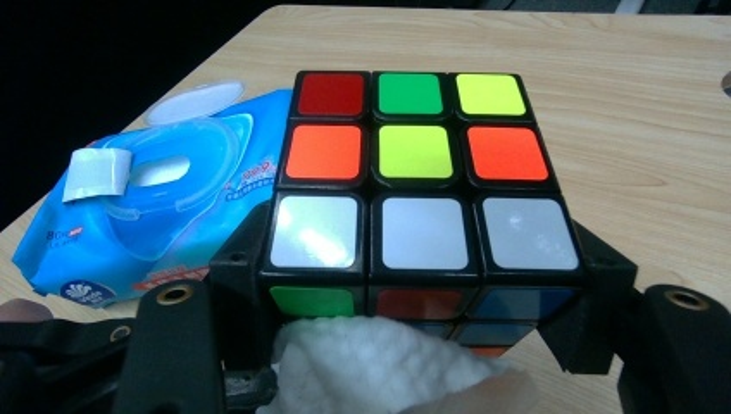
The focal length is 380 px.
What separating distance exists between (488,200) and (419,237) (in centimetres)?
1.7

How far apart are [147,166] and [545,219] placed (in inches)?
10.56

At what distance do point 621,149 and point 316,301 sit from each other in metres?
0.252

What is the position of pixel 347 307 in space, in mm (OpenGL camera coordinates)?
(-4, -21, -78)

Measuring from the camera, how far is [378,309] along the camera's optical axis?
0.255 feet

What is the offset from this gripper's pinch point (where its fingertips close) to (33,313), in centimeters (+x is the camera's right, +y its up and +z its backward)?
(-11.5, -2.8, -0.7)

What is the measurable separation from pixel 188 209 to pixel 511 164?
205 mm

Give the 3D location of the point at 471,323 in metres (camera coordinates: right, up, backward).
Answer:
(0.024, -0.026, -0.084)

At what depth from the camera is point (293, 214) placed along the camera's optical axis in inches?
2.99

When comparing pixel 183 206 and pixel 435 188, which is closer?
pixel 435 188

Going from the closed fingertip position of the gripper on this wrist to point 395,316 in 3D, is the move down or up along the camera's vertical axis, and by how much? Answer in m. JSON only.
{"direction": "down", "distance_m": 0.017}

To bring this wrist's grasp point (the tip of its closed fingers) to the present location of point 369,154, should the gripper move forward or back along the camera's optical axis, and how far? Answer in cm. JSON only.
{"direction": "back", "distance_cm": 2.8}

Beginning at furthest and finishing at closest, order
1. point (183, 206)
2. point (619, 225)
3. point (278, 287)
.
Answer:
1. point (183, 206)
2. point (619, 225)
3. point (278, 287)

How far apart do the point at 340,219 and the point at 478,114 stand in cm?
4.3

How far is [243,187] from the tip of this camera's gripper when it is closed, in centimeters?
13.7

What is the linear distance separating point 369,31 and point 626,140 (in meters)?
0.293

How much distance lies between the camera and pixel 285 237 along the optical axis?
0.240 feet

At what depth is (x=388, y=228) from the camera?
0.243 ft

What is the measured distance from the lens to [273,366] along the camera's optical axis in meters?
0.080

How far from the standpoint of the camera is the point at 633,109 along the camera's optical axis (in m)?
0.262

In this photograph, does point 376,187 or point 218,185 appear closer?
point 376,187

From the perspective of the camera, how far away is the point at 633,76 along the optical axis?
280 millimetres

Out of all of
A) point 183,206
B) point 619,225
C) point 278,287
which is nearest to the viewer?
point 278,287

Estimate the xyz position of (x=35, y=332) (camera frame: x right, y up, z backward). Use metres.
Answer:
(-0.083, -0.032, -0.093)

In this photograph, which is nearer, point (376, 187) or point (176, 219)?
point (376, 187)

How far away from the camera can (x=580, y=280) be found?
0.226ft

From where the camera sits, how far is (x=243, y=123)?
26.6 centimetres
